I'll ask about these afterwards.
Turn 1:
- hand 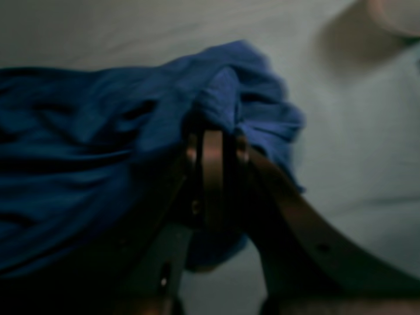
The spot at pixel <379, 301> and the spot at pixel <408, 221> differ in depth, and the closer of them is the spot at pixel <379, 301>.
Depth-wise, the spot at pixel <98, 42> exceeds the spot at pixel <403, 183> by 10 centimetres.
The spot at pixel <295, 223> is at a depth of 6 centimetres.
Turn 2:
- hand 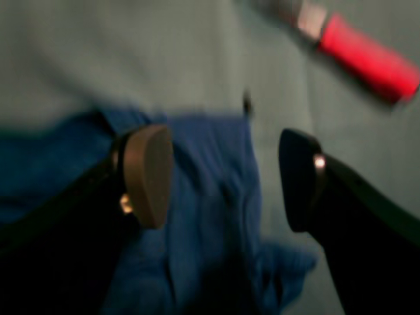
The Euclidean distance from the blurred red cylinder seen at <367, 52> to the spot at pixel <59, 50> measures 23 centimetres.
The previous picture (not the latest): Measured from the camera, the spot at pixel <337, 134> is 23 centimetres away.
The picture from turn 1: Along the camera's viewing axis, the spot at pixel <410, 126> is 22 centimetres out.
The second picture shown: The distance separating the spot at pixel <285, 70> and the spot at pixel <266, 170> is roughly 8 centimetres.
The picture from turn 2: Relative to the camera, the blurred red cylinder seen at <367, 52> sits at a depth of 18 centimetres.
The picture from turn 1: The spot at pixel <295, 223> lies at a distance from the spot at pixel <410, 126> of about 23 centimetres.
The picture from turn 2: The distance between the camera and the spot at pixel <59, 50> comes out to 19 centimetres.
